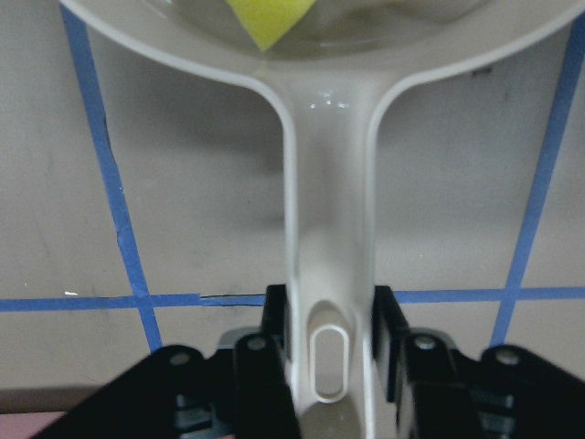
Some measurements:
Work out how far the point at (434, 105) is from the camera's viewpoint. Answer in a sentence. The point at (434, 105) appears at a camera distance of 8.5 inches.
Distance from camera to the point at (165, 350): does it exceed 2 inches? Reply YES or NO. YES
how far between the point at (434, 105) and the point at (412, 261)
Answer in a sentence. The point at (434, 105) and the point at (412, 261) are 3.6 inches apart.
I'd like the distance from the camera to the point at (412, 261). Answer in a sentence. The distance between the lens and the point at (412, 261) is 10.0 inches.
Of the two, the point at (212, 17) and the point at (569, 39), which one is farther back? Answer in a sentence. Comparing how far the point at (212, 17) and the point at (569, 39) are from the camera, the farther is the point at (569, 39).
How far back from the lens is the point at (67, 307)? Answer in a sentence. The distance between the lens and the point at (67, 307) is 10.4 inches.
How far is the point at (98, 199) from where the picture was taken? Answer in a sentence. Measured from the camera, the point at (98, 199) is 9.3 inches away.
